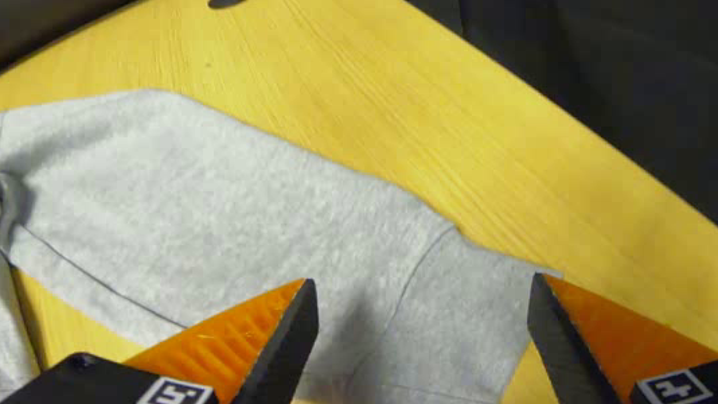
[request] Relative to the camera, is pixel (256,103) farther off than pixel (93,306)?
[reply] yes
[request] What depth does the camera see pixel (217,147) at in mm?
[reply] about 264 millimetres
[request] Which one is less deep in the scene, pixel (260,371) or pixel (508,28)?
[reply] pixel (260,371)
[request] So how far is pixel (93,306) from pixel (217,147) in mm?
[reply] about 138 millimetres
